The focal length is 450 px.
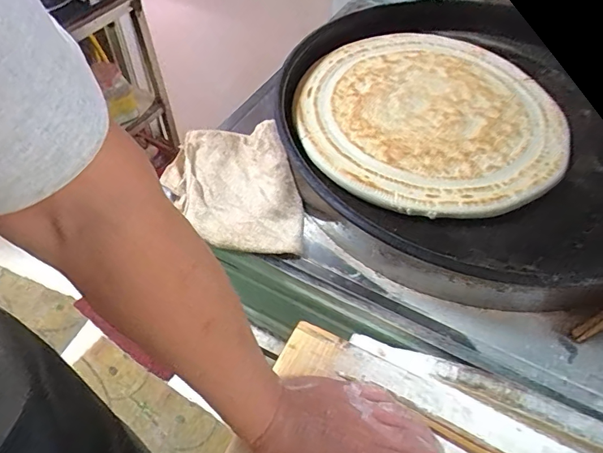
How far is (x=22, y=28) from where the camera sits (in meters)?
0.193

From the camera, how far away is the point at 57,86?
0.209m

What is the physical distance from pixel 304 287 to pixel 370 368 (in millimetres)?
125

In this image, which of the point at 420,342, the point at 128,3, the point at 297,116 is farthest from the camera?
the point at 128,3

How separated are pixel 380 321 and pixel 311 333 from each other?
8.1 cm

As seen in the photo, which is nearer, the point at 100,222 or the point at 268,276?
the point at 100,222

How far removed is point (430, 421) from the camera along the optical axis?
0.403m

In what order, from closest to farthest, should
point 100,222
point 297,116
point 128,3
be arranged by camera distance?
1. point 100,222
2. point 297,116
3. point 128,3

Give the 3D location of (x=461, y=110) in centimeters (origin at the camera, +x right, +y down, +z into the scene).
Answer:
(21.7, -15.7, 60.5)

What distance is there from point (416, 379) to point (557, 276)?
16.4cm

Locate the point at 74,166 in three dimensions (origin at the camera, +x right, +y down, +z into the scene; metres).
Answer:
(-0.110, -0.029, 0.217)

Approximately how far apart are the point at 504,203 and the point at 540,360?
178mm

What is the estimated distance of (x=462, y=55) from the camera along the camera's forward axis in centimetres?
66.9

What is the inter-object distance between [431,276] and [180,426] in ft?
3.034

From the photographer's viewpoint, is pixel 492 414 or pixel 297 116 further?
pixel 297 116

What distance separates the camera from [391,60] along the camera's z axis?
681mm

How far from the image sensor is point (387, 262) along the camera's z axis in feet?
1.652

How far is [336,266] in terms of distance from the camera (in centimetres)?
51.4

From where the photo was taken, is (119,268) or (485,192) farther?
(485,192)

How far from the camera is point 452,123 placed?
1.954ft

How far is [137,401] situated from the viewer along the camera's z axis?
1.186 m

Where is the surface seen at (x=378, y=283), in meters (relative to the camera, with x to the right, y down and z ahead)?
(0.087, 0.064, 0.502)

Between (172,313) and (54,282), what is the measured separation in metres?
1.362
